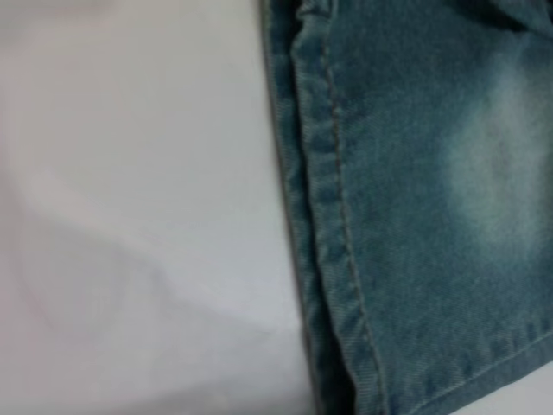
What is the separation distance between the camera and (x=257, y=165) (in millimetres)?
175

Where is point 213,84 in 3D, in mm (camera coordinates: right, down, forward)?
(-18, -39, 164)

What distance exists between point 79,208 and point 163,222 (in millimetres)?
24

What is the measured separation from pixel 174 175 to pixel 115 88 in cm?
2.9

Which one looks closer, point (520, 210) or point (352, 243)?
point (352, 243)

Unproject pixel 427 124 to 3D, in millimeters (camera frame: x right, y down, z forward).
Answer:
(67, -36, 226)

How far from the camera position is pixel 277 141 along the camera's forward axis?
180 millimetres

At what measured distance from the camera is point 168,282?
0.505ft

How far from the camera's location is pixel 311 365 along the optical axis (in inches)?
7.47

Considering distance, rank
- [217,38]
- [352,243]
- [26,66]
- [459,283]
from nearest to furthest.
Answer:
1. [26,66]
2. [217,38]
3. [352,243]
4. [459,283]

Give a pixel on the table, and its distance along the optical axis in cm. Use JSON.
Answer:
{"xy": [129, 173], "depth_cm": 14.7}

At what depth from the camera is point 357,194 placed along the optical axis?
0.658 ft

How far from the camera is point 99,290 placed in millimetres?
142

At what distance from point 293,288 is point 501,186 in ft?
0.467

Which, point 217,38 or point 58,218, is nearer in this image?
point 58,218

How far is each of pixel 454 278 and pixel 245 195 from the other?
0.122 m

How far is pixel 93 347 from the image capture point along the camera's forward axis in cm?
14.0

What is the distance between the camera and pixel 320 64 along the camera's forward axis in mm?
187
